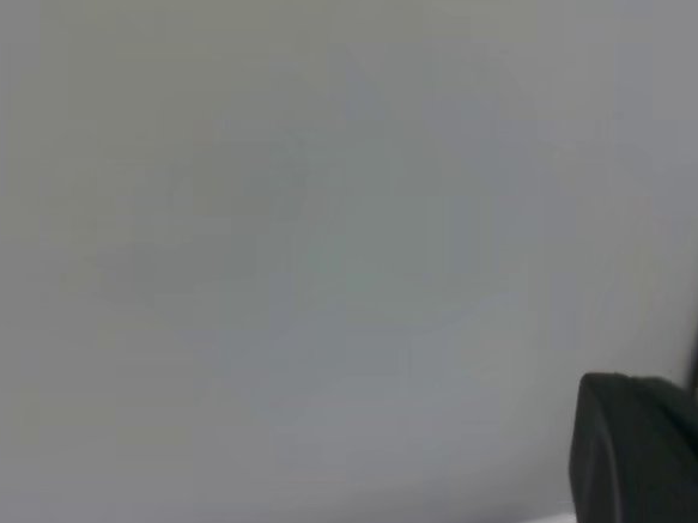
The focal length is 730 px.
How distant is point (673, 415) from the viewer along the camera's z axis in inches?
4.25

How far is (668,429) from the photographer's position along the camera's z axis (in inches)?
4.10

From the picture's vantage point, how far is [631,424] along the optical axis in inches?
4.15

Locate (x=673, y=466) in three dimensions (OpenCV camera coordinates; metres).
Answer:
(0.041, 0.026, 0.094)

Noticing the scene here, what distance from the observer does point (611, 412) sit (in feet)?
0.362

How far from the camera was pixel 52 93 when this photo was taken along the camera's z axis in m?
0.439

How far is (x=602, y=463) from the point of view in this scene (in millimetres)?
111

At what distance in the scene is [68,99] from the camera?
0.443 m

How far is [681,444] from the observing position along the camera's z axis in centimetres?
10.1

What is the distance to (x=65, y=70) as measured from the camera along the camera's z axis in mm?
436
